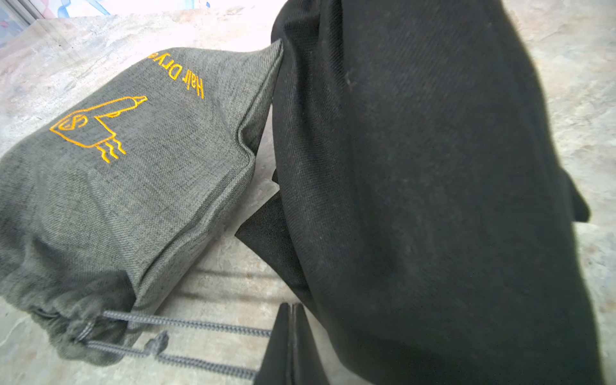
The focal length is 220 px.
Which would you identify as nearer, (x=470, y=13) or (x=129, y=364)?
(x=470, y=13)

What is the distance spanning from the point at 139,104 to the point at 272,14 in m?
0.32

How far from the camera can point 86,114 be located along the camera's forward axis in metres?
0.17

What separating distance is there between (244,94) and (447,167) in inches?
4.93

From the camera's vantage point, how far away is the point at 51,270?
12.5 centimetres

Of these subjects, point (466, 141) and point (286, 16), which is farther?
point (286, 16)

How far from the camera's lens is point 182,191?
0.454 ft

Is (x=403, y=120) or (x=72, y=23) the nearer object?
(x=403, y=120)

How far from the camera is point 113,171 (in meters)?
0.14

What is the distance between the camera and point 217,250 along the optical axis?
18.0cm

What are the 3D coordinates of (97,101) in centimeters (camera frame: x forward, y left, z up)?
(17.2, 15.7, 6.8)

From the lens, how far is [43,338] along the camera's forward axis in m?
0.16

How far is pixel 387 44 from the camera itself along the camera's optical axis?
0.240 ft

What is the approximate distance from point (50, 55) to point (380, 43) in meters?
0.58

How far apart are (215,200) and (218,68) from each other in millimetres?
93

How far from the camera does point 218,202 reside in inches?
5.48

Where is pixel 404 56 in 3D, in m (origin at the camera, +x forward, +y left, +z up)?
(0.071, -0.036, 0.042)

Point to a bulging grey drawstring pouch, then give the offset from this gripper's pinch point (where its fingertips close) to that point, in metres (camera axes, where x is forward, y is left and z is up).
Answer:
(133, 166), offset (0.045, 0.105, 0.066)
